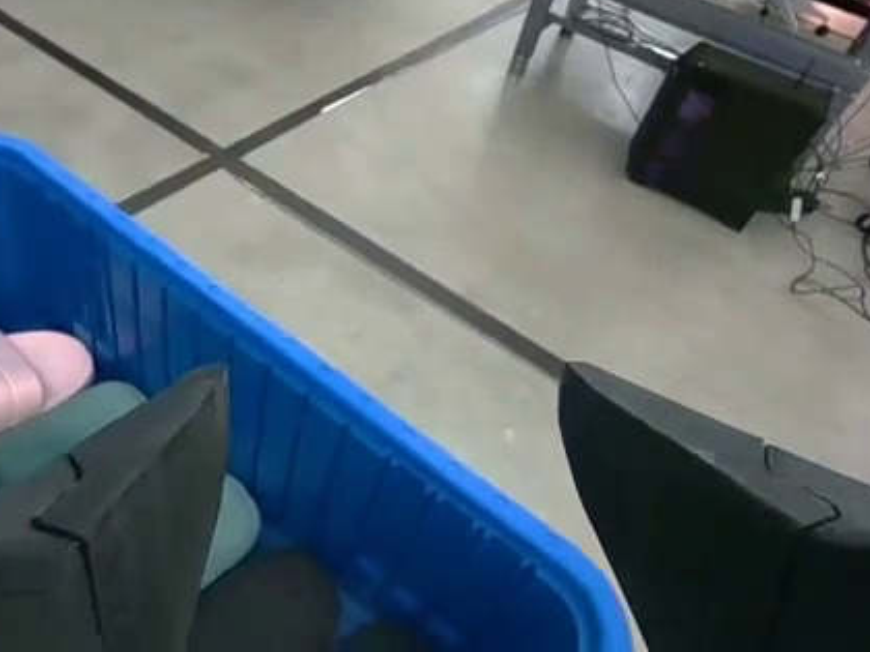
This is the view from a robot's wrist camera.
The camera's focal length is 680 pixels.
**Before the grasp: does the black computer tower near 734,121 fit within a 0.94 m grip aperture?
1. No 2. Yes**
2.

**what depth is the black computer tower near 734,121 at
1. 3.88 m 2. 2.26 m**
2.

